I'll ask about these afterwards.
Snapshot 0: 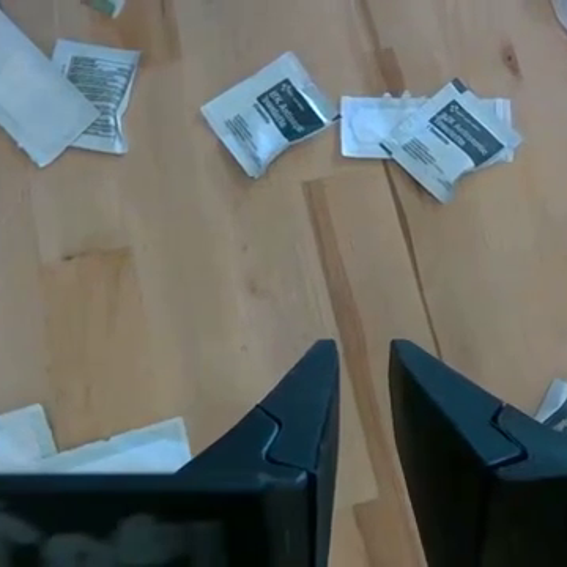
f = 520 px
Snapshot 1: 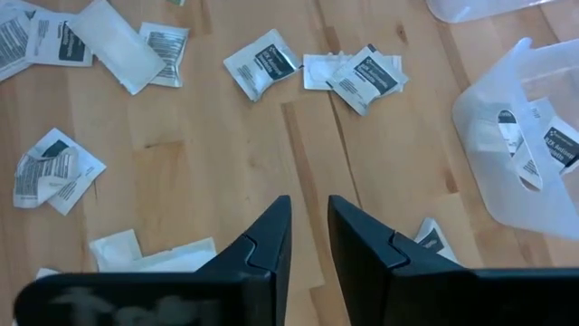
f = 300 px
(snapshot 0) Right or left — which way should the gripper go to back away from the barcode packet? left
